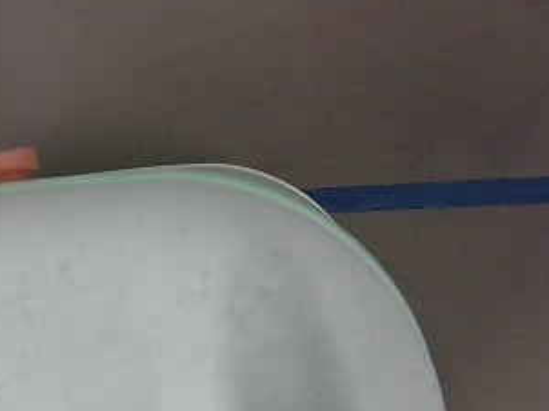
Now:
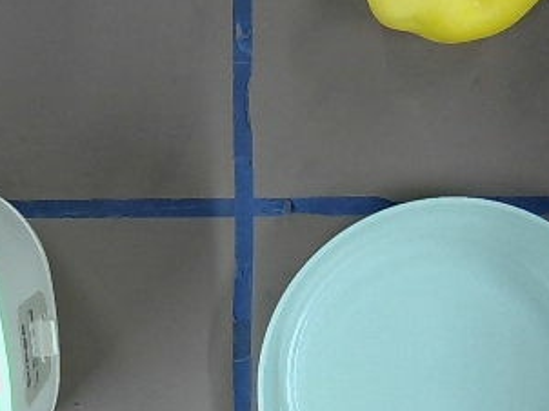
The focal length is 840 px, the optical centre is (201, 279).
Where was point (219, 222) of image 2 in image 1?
out of view
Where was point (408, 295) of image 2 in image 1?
out of view
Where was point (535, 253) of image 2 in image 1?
out of view
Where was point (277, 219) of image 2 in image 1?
out of view
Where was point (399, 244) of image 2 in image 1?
out of view
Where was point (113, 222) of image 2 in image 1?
[435, 215]
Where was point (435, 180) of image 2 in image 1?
out of view
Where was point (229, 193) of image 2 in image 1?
out of view
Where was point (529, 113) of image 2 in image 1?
out of view
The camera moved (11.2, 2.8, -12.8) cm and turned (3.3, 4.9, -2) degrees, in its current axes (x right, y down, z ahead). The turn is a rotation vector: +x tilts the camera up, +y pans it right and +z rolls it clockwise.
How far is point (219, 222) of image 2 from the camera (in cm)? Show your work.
Match in image 1: out of view, so can't triangulate
Depth by eye ~ 46.3 cm
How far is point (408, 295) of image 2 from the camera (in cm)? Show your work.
Match in image 1: out of view, so can't triangulate
Depth by eye ~ 45.6 cm
